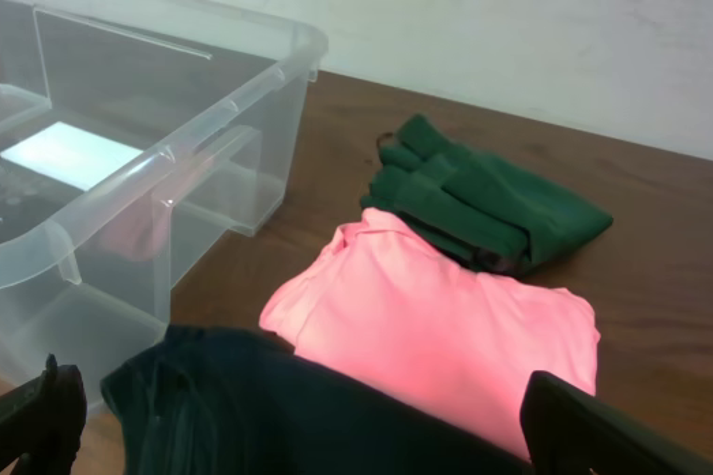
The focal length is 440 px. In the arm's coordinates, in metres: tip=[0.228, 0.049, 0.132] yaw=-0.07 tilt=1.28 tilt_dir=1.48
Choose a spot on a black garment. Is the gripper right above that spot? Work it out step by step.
Black garment: at (244, 417)
Spot straight below the gripper: below the picture
Offset right in the picture ≈ -0.021 m
Offset up in the picture ≈ 0.053 m
Picture right, in the arm's axes = (cos(yaw), sin(yaw)) = (cos(-0.07), sin(-0.07)) = (0.998, -0.070)
Picture up, in the arm's axes = (-sin(yaw), cos(yaw)) = (0.070, 0.998)
Move = offset right * picture right + offset up * picture up = -0.021 * (0.998, -0.070) + 0.053 * (0.070, 0.998) = (-0.017, 0.054) m
Goal = tip + move = (0.228, 0.049) + (-0.017, 0.054) = (0.211, 0.103) m
Length of the move = sqrt((-0.017)^2 + 0.054^2) = 0.057 m
Lined up (within 0.02 m)? 0.057 >= 0.02, so no
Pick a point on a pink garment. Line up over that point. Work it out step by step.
Pink garment: at (441, 332)
Spot straight below the gripper: below the picture
Offset right in the picture ≈ 0.085 m
Offset up in the picture ≈ 0.109 m
Picture right, in the arm's axes = (cos(yaw), sin(yaw)) = (cos(-0.07), sin(-0.07)) = (0.998, -0.070)
Picture up, in the arm's axes = (-sin(yaw), cos(yaw)) = (0.070, 0.998)
Move = offset right * picture right + offset up * picture up = 0.085 * (0.998, -0.070) + 0.109 * (0.070, 0.998) = (0.092, 0.103) m
Goal = tip + move = (0.228, 0.049) + (0.092, 0.103) = (0.320, 0.152) m
Length of the move = sqrt(0.092^2 + 0.103^2) = 0.138 m
Lined up before the move (within 0.02 m)? 0.138 >= 0.02, so no
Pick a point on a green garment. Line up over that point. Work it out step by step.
Green garment: at (505, 219)
Spot straight below the gripper: below the picture
Offset right in the picture ≈ 0.131 m
Offset up in the picture ≈ 0.173 m
Picture right, in the arm's axes = (cos(yaw), sin(yaw)) = (cos(-0.07), sin(-0.07)) = (0.998, -0.070)
Picture up, in the arm's axes = (-sin(yaw), cos(yaw)) = (0.070, 0.998)
Move = offset right * picture right + offset up * picture up = 0.131 * (0.998, -0.070) + 0.173 * (0.070, 0.998) = (0.143, 0.163) m
Goal = tip + move = (0.228, 0.049) + (0.143, 0.163) = (0.371, 0.212) m
Length of the move = sqrt(0.143^2 + 0.163^2) = 0.217 m
Lined up before the move (within 0.02 m)? 0.217 >= 0.02, so no
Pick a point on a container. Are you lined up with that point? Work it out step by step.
Container: at (83, 123)
Spot straight below the gripper: below the picture
Offset right in the picture ≈ -0.213 m
Offset up in the picture ≈ 0.356 m
Picture right, in the arm's axes = (cos(yaw), sin(yaw)) = (cos(-0.07), sin(-0.07)) = (0.998, -0.070)
Picture up, in the arm's axes = (-sin(yaw), cos(yaw)) = (0.070, 0.998)
Move = offset right * picture right + offset up * picture up = -0.213 * (0.998, -0.070) + 0.356 * (0.070, 0.998) = (-0.188, 0.370) m
Goal = tip + move = (0.228, 0.049) + (-0.188, 0.370) = (0.040, 0.419) m
Length of the move = sqrt((-0.188)^2 + 0.370^2) = 0.415 m
Lined up (within 0.02 m)? 0.415 >= 0.02, so no
